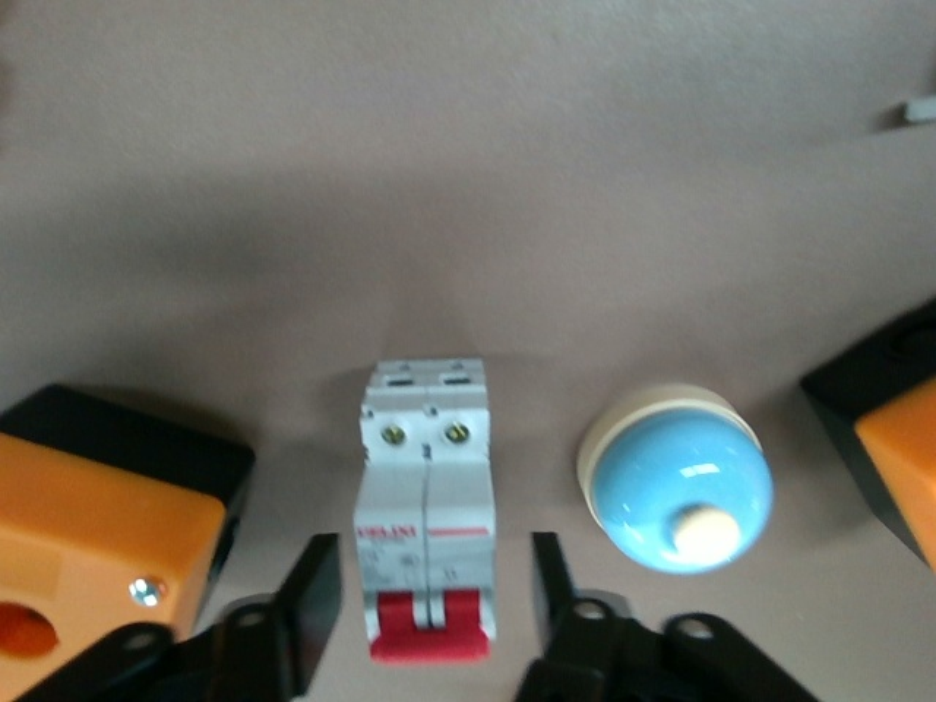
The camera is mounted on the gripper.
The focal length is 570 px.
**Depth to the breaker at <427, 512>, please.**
147 mm.

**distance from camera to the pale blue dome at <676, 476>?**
172 mm.

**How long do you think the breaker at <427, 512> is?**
89 mm.

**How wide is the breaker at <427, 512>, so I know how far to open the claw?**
36 mm.

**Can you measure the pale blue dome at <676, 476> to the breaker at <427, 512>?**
78 mm.

